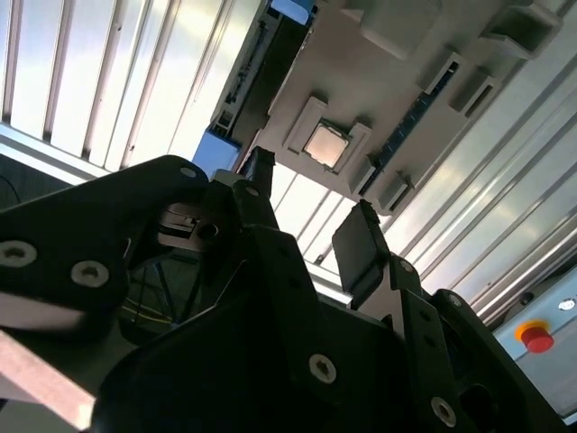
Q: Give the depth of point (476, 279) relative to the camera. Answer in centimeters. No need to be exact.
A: 43
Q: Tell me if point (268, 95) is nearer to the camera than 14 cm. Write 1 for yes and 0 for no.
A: 0
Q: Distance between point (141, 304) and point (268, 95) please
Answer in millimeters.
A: 1621
